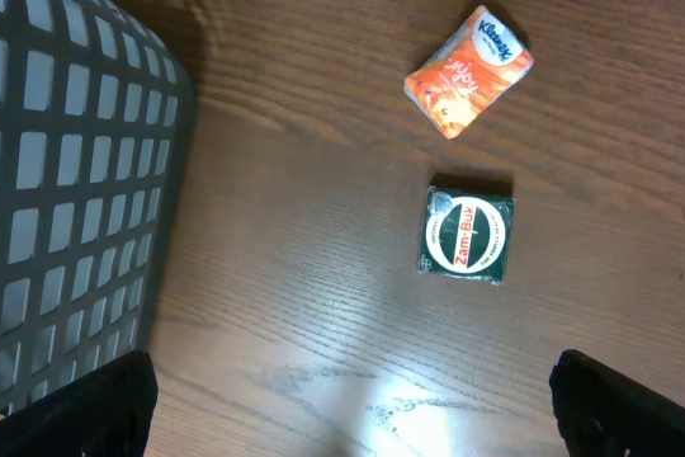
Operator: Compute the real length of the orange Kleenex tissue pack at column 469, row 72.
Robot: 0.076 m.
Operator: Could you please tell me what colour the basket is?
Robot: The basket is dark grey.
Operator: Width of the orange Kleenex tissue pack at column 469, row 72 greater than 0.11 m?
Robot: No
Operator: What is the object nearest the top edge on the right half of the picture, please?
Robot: A Kleenex tissue pack
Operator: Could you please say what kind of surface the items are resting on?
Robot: A brown wooden surface
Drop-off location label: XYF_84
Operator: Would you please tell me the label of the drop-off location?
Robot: XYF_84
